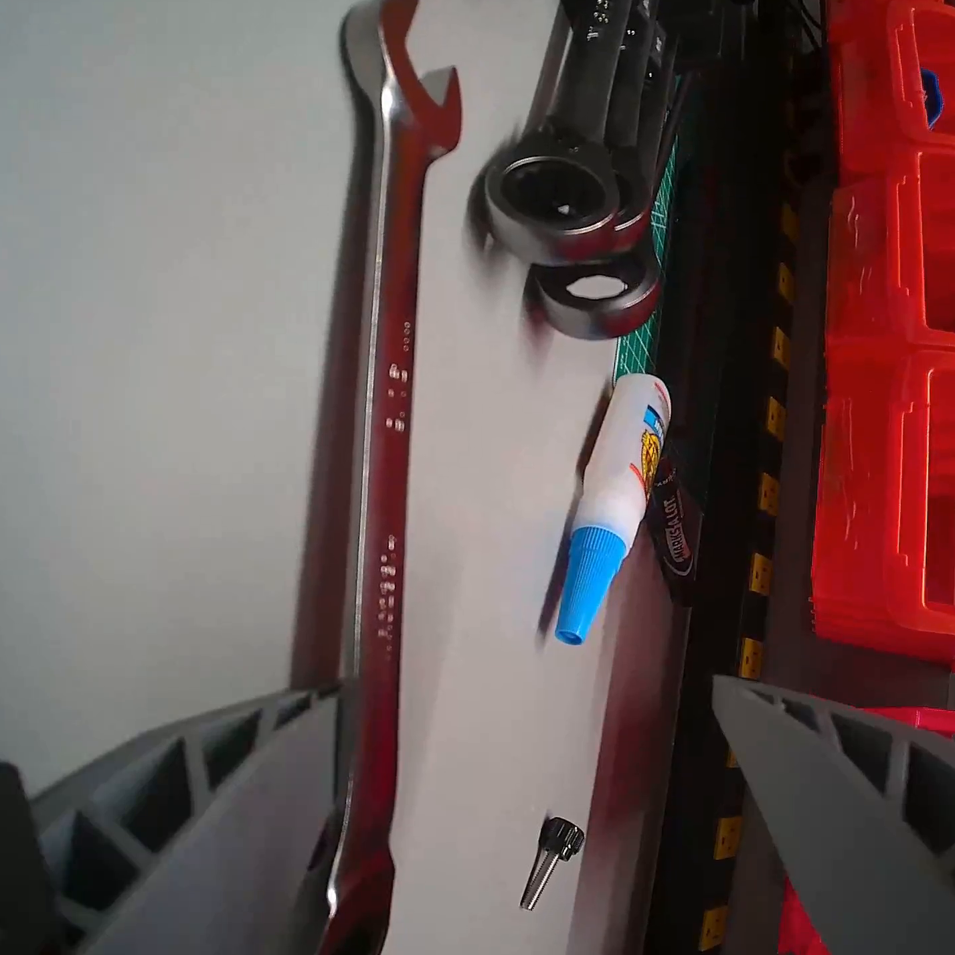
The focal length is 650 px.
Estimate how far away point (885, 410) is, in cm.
23.3
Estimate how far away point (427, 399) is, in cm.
13.8
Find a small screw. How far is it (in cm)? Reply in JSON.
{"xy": [550, 862], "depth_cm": 21.9}
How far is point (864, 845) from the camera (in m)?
0.077
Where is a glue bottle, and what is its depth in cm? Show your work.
Location: (610, 492)
Endpoints: (577, 500), (643, 519)
Apparent size = sqrt((643 - 577)**2 + (519 - 500)**2) = 69 px
Real size ~ 2.4 cm
Depth = focal length * real size / apparent size = 650 * 2.4 / 69 = 22.6 cm
